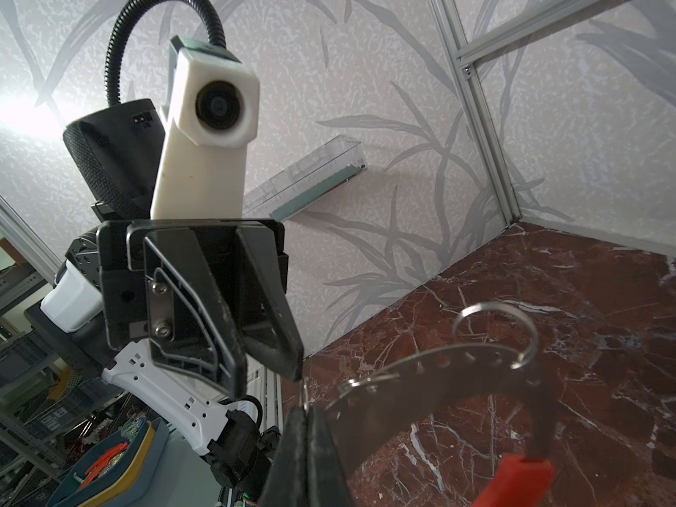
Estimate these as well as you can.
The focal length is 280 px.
Is the point at (338, 376) out past 300 mm from the camera? Answer yes or no.
yes
What's the distance to the point at (161, 65) from the camera position, in mm? Number only.
552
Which is closer to the camera if you compare the point at (214, 365) and the point at (317, 117)?
point at (214, 365)
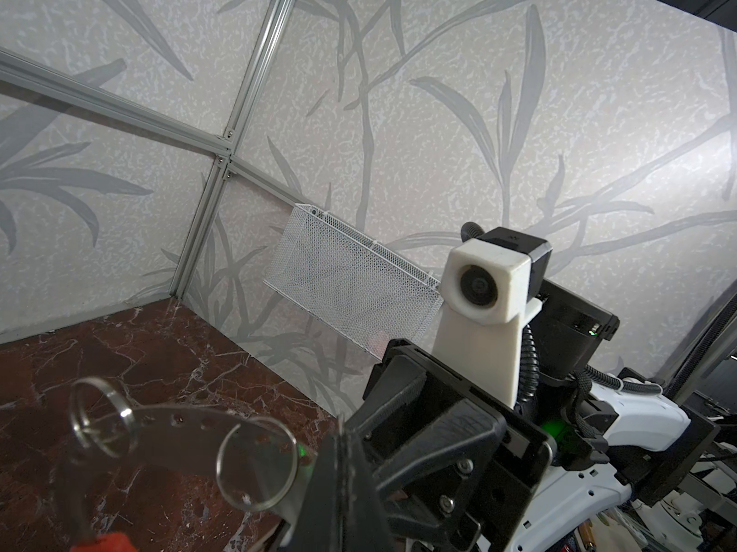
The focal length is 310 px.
Is the point at (437, 522) out past 300 mm from the camera? Answer yes or no.
no
What's the distance to the point at (332, 351) from the camera position, in mm? Number only.
772
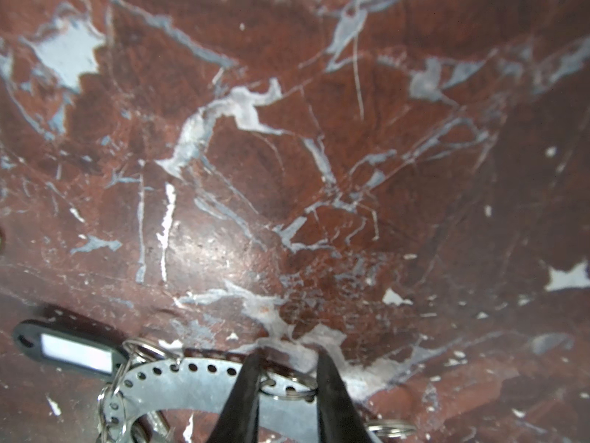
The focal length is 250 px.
Is the point at (153, 191) out past 50 mm from the camera? Answer yes or no.
yes
What's the distance to the point at (343, 290) from the camera position, in mm? Number only.
85
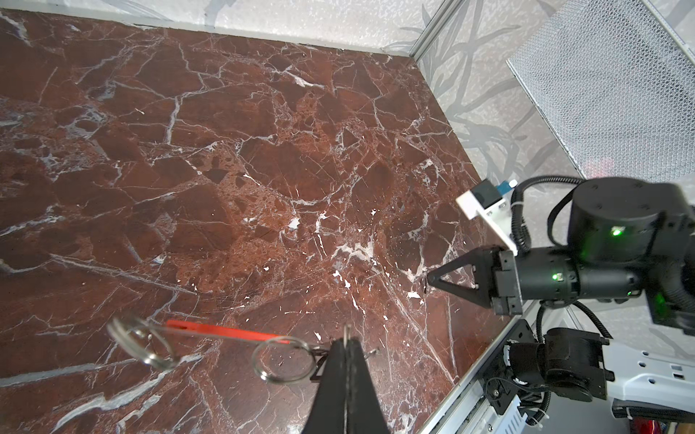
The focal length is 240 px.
Is the point at (579, 224) out past 150 mm from the camera? Answer yes or no.
yes
What's the distance to the point at (270, 296) from the camera position, in mm? Number only.
331
